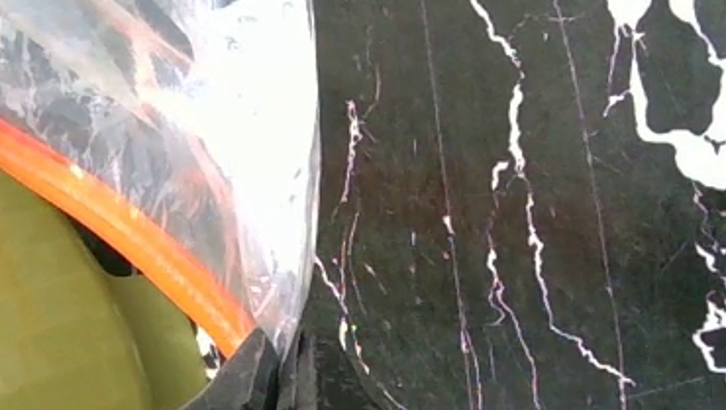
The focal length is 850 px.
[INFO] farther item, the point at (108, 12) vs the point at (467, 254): point at (108, 12)
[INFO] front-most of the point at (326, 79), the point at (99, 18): point at (326, 79)
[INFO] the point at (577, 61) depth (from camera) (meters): 0.163
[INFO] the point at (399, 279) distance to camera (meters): 0.215
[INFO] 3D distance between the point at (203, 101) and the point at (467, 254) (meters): 0.084
